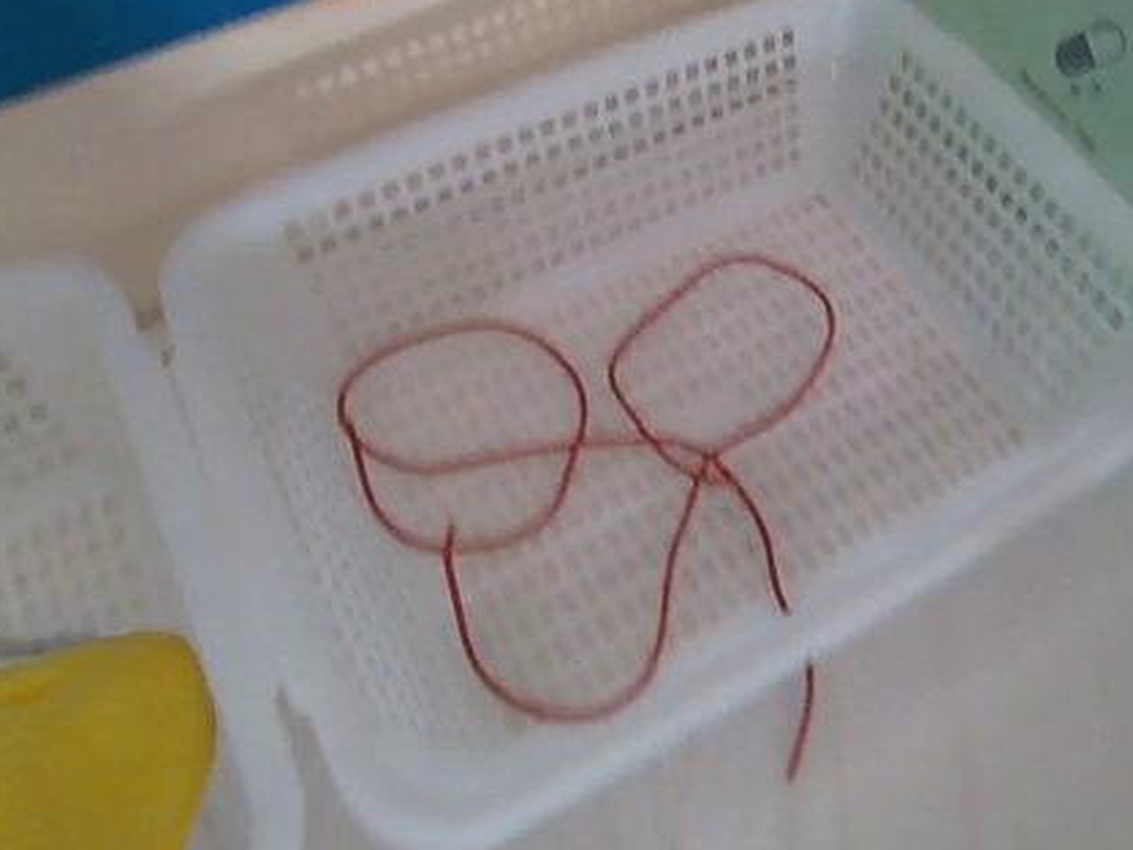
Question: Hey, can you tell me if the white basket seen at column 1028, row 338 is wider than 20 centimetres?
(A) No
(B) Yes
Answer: (B) Yes

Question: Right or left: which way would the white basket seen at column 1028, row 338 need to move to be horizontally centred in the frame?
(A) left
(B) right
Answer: (A) left

